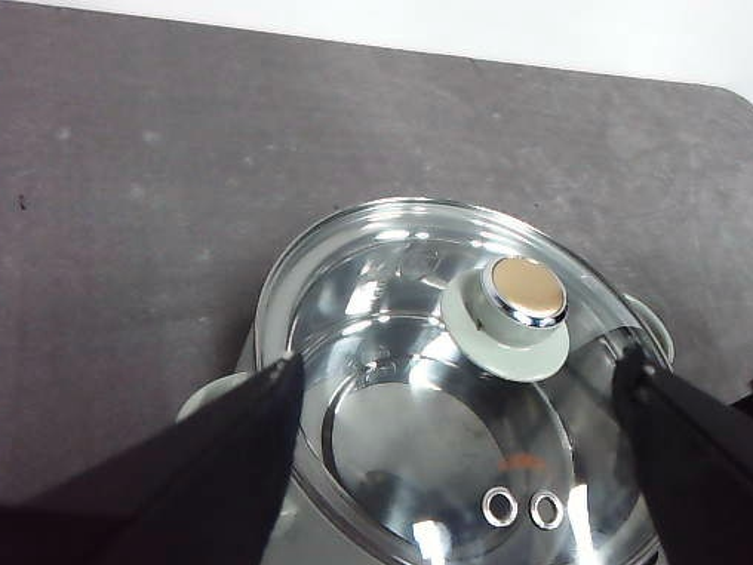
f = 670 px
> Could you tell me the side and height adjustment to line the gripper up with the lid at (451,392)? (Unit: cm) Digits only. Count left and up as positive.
0.7, -18.8
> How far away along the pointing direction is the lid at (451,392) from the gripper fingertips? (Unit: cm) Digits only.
27.8
